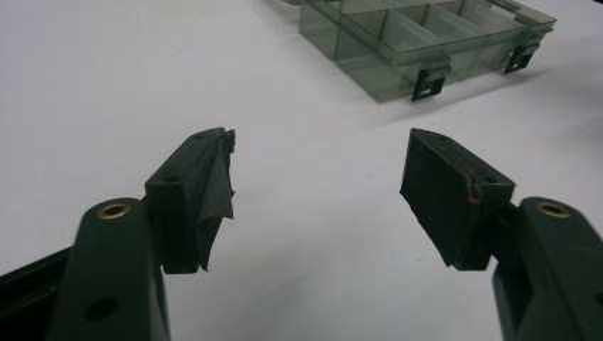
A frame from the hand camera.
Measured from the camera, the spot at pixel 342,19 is 22.9 cm away.
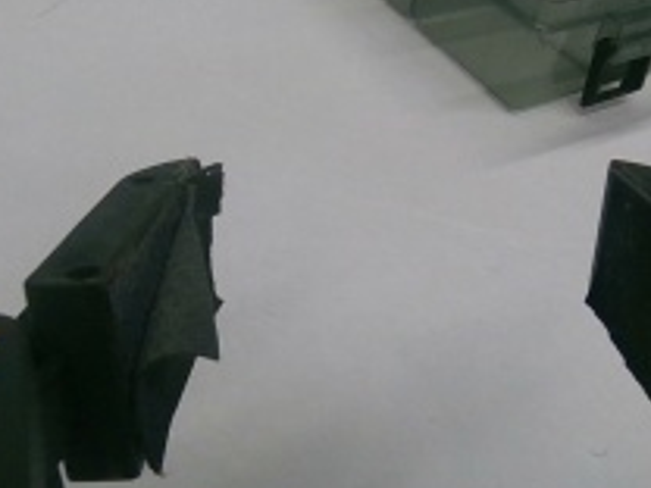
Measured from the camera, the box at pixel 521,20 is 20.3 cm away.
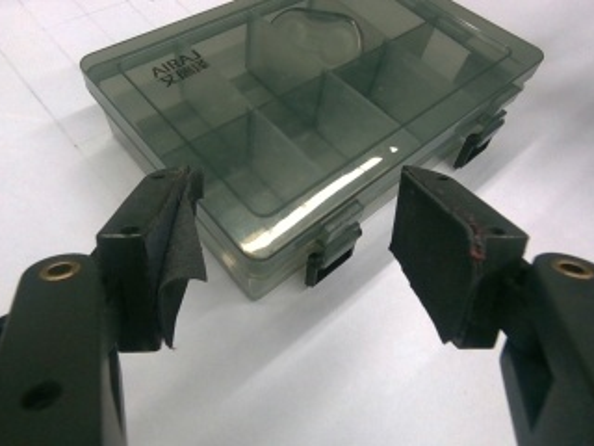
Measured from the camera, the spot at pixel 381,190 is 17.9 cm away.
